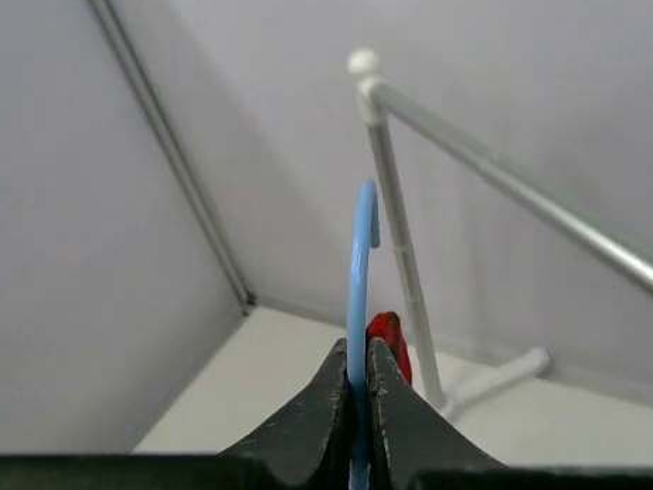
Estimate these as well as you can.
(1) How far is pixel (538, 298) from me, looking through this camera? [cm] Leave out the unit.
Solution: 76.7
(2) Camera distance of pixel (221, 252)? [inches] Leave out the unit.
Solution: 44.0
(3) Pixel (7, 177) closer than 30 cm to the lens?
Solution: no
